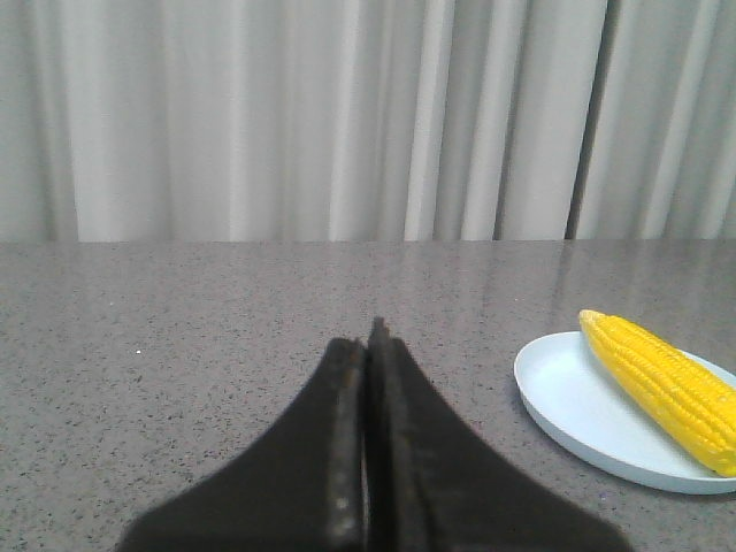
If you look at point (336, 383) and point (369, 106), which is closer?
point (336, 383)

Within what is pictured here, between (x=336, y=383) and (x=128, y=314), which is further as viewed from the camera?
(x=128, y=314)

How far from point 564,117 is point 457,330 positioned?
1.327 feet

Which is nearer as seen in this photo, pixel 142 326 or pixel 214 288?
pixel 142 326

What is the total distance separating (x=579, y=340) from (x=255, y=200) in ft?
1.442

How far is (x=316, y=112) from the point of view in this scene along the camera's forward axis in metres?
0.730

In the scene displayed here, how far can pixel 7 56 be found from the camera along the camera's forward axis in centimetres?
63.8

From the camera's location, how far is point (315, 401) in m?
0.087

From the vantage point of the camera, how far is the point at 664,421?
38.7cm

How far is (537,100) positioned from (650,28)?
0.568ft

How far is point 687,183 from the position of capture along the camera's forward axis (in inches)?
33.95

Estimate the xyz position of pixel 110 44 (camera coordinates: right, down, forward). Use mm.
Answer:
(-293, -234, 645)

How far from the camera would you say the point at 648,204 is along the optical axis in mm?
858

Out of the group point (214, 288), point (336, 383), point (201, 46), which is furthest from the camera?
point (201, 46)

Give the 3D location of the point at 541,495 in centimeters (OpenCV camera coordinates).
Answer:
(1.9, 2.8, 6.4)

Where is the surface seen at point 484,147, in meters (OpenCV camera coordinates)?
(0.160, -0.142, 0.781)

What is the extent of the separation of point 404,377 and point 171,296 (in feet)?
1.740

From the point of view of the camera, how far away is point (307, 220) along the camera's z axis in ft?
2.551

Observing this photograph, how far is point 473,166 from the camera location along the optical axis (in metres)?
0.796

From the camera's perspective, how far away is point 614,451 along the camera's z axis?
0.381m

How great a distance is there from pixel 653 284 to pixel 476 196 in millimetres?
254

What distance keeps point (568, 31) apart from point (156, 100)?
1.744ft

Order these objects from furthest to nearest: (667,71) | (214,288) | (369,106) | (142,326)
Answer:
(667,71)
(369,106)
(214,288)
(142,326)
